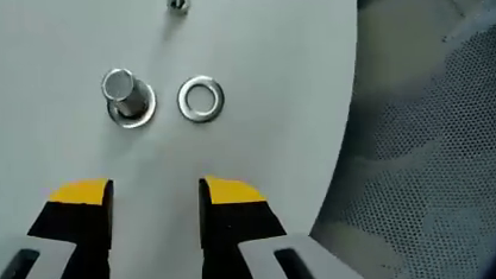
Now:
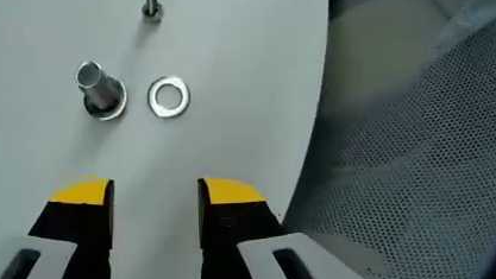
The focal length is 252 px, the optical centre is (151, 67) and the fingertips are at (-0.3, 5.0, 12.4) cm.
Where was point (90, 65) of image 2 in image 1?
[121, 73]
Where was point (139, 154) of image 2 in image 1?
[170, 162]
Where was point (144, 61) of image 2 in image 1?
[172, 59]
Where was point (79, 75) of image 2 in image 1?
[106, 84]
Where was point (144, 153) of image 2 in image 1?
[176, 161]
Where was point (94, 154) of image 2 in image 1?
[120, 164]
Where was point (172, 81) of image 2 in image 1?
[204, 81]
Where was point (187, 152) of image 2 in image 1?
[218, 155]
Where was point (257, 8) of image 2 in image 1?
out of view
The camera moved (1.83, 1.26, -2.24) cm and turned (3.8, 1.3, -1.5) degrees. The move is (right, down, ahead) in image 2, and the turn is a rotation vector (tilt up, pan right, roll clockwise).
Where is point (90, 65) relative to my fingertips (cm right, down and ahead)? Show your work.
In image 1: (121, 73)
Lens distortion: small
Corrected for the turn = (121, 73) rotated by (-3.8, -1.3, 1.5) degrees = (115, 89)
Shift in x = 115 − 90 = 25 px
Pixels from centre = 115 − 151 = -36 px
Depth = (focal length × move right − pixels from centre × move ahead) / shift = (252 × 1.83 − (-36) × (-2.24)) / 25 = (461.16 − 80.64) / 25 = 380.52 / 25 = 15.2 cm
Right of the camera = (x − centre x) × depth / focal length = (90 − 151) × 15.2 / 252 = -3.7 cm
Down from the camera = (y − centre y) × depth / focal length = (65 − 67) × 15.2 / 252 = -0.1 cm
From the fingertips = (right, down, depth) − fingertips = (-3.7, -0.1, 15.2) − (-0.3, 5.0, 12.4) = (-3.4, -5.1, 2.8) cm
If I closed now, would that point be between the fingertips? no
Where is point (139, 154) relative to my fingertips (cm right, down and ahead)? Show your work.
In image 1: (170, 162)
Lens distortion: small
Corrected for the turn = (170, 162) rotated by (-3.8, -1.3, 1.5) degrees = (162, 182)
Shift in y = 182 − 154 = 28 px
Pixels from centre = 182 − 67 = 115 px
Depth = (focal length × move down − pixels from centre × move ahead) / shift = (252 × 1.26 − 115 × (-2.24)) / 28 = (317.52 − (-257.6)) / 28 = 575.12 / 28 = 20.5 cm
Right of the camera ≈ -1.0 cm
Down from the camera ≈ 7.5 cm
From the fingertips = (right, down, depth) − fingertips = (-1.0, 7.5, 20.5) − (-0.3, 5.0, 12.4) = (-0.7, 2.5, 8.1) cm
If I closed now, would that point be between the fingertips? no
